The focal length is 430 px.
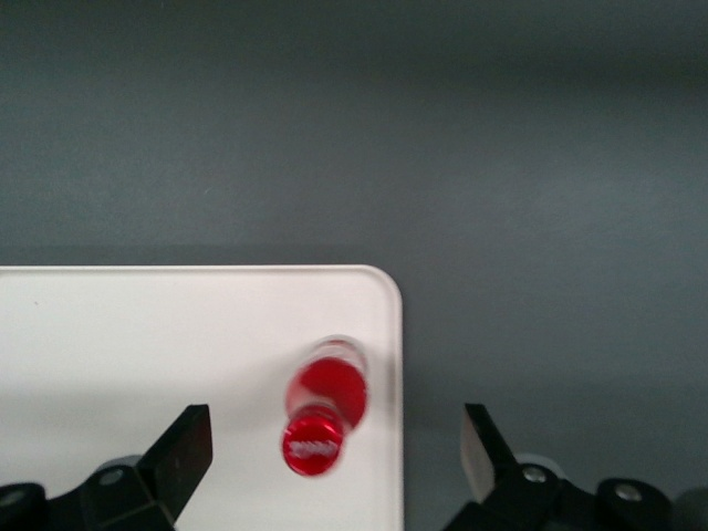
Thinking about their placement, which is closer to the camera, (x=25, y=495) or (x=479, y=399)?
(x=25, y=495)

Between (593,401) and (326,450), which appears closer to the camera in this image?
(326,450)

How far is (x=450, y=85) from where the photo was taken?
386 millimetres

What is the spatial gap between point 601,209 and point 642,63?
142 mm

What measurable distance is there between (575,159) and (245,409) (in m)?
0.370

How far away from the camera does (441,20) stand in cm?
38.9

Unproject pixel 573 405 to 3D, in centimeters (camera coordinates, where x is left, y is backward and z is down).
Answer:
(-19.1, -37.6, 12.4)

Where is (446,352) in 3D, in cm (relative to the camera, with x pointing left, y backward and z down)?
(-7.7, -37.7, 7.6)

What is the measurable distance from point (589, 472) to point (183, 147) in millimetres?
464

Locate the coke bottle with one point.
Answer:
(324, 403)

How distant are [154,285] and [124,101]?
0.170m

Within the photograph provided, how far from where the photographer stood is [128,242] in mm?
376

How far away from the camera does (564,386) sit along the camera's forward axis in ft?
1.236

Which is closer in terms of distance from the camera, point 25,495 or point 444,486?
point 25,495

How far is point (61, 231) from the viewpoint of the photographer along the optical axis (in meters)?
0.376

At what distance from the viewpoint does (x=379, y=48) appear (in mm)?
387

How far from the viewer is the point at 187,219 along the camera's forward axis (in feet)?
1.240

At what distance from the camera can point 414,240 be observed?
1.246 feet
